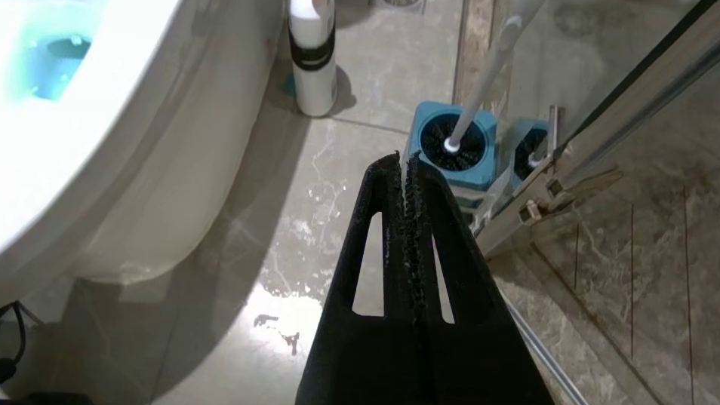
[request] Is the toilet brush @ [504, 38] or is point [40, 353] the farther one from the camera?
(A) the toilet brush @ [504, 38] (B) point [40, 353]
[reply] B
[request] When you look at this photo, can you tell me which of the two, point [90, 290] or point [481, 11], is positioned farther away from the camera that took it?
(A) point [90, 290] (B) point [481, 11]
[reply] B
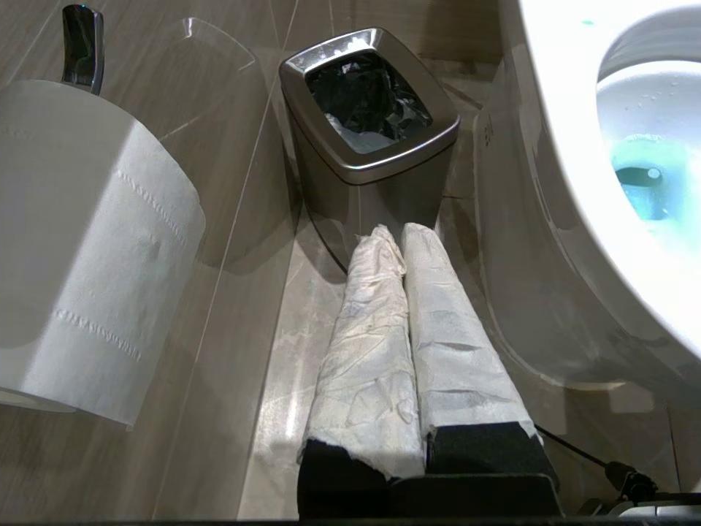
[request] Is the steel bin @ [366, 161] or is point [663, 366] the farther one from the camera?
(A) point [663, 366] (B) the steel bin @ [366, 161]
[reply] B
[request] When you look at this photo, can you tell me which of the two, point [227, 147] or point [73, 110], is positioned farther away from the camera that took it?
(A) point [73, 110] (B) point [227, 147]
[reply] B
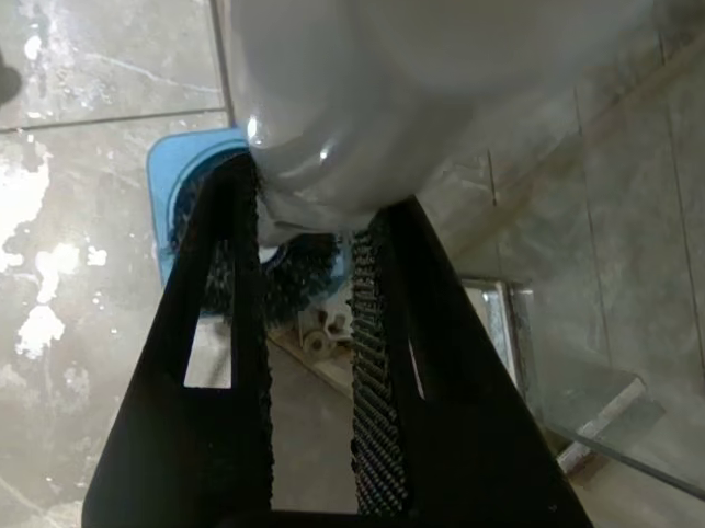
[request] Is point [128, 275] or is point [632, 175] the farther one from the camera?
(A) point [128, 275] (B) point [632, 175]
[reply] B
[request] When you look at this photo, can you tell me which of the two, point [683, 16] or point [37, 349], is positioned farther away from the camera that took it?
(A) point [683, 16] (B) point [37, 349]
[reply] A
